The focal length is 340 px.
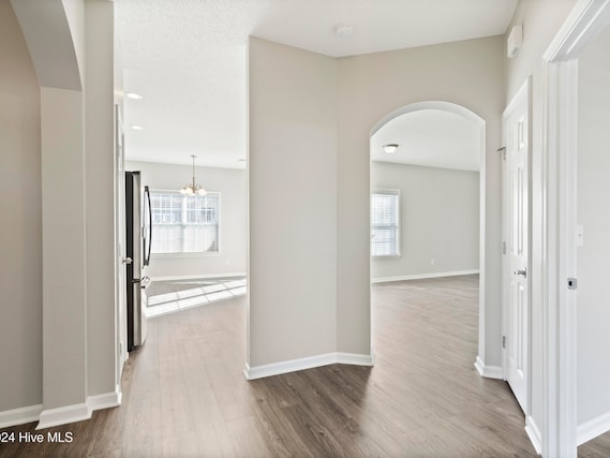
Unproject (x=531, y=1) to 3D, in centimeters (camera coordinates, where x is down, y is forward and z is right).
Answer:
(-139, 203, 138)

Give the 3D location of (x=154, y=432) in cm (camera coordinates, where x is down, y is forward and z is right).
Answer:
(123, 210, -90)

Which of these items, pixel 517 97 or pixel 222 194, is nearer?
pixel 517 97

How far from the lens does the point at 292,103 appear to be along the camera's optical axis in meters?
2.97

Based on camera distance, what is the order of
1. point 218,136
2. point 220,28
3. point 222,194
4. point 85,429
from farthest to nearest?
1. point 222,194
2. point 218,136
3. point 220,28
4. point 85,429

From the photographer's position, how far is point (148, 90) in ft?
13.1

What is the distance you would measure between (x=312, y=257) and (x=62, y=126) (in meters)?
2.03

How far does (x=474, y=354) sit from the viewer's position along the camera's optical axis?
10.7 ft

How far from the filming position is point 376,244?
26.3 ft

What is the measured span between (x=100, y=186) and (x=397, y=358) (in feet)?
9.31

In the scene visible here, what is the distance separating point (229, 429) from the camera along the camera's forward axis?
2108 millimetres

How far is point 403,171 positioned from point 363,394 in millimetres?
6586

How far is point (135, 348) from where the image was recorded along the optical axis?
3549mm

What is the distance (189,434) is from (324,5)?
116 inches

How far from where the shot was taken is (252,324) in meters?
2.84

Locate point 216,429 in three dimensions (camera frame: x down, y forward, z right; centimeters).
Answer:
(122, 211, -54)

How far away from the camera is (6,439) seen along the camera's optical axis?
81.9 inches

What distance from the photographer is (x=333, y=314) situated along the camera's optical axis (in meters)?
3.13

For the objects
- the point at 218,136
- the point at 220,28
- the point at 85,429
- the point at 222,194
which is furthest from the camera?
the point at 222,194

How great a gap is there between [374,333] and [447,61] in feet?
9.59

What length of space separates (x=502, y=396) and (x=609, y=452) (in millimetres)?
658

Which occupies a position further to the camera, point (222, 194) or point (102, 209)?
point (222, 194)

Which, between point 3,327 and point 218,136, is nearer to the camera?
point 3,327
